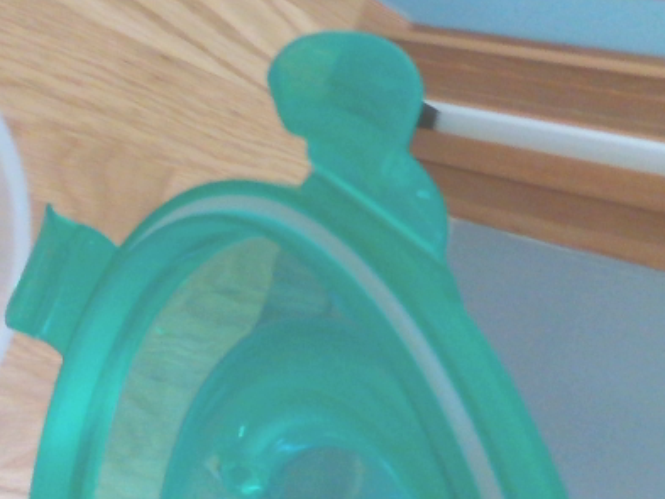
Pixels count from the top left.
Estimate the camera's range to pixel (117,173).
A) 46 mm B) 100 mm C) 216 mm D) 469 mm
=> D)
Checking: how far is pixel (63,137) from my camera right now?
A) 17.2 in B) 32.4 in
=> A)
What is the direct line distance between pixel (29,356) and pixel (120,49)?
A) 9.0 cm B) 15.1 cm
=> B)
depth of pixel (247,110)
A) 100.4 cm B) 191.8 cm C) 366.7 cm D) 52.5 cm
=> D)
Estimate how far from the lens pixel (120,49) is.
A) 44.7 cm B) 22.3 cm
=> A)
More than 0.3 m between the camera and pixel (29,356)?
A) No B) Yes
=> B)
